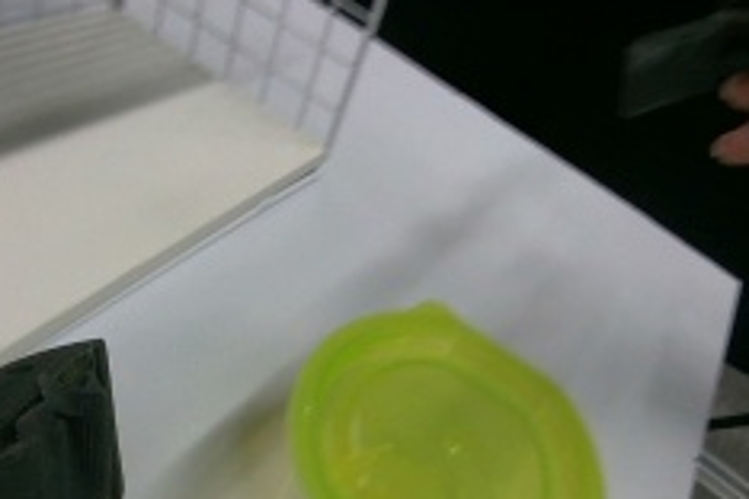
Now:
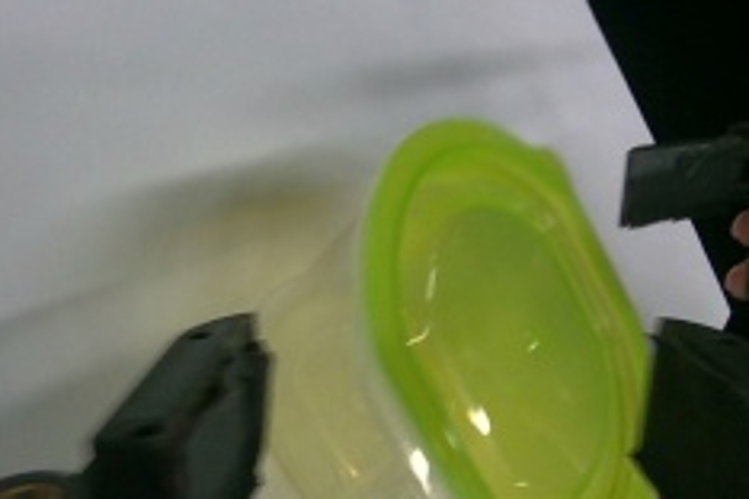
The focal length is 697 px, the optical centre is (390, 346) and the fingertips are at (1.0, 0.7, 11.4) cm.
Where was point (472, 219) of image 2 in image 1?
[378, 379]
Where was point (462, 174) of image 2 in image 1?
[362, 354]
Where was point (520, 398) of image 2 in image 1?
[454, 488]
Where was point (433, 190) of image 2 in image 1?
[342, 378]
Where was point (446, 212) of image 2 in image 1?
[355, 385]
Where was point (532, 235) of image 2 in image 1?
[434, 364]
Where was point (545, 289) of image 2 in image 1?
[458, 399]
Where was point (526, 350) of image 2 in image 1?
[449, 455]
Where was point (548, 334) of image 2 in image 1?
[467, 433]
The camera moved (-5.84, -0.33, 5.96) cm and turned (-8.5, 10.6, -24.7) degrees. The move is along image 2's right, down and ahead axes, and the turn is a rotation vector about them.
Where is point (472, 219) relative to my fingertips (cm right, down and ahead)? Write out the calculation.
In image 1: (378, 379)
Lens distortion: small
Corrected for the turn = (378, 379) rotated by (8.5, -10.6, 24.7) degrees = (260, 242)
Disparity in x = 260 - 472 = -212 px
Pixels from centre = 260 - 390 = -130 px
Depth = (focal length * move right - pixels from centre * move ahead) / disparity = (697 * (-5.84) - (-130) * 5.96) / (-212) = (-4070.48 - (-774.8)) / (-212) = -3295.68 / (-212) = 15.5 cm
Right of the camera = (x - centre x) * depth / focal length = (472 - 390) * 15.5 / 697 = 1.8 cm
Down from the camera = (y - centre y) * depth / focal length = (219 - 346) * 15.5 / 697 = -2.8 cm
Offset = (right, down, depth) - fingertips = (1.8, -2.8, 15.5) - (1.0, 0.7, 11.4) = (0.8, -3.5, 4.1) cm
Would the fingertips close on that exact spot? no
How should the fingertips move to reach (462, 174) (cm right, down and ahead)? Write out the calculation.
In image 1: (362, 354)
Lens distortion: small
Corrected for the turn = (362, 354) rotated by (8.5, -10.6, 24.7) degrees = (255, 211)
Disparity in x = 255 - 462 = -207 px
Pixels from centre = 255 - 390 = -135 px
Depth = (focal length * move right - pixels from centre * move ahead) / disparity = (697 * (-5.84) - (-135) * 5.96) / (-207) = (-4070.48 - (-804.6)) / (-207) = -3265.88 / (-207) = 15.8 cm
Right of the camera = (x - centre x) * depth / focal length = (462 - 390) * 15.8 / 697 = 1.6 cm
Down from the camera = (y - centre y) * depth / focal length = (174 - 346) * 15.8 / 697 = -3.9 cm
Offset = (right, down, depth) - fingertips = (1.6, -3.9, 15.8) - (1.0, 0.7, 11.4) = (0.6, -4.6, 4.4) cm
Would the fingertips close on that exact spot? no
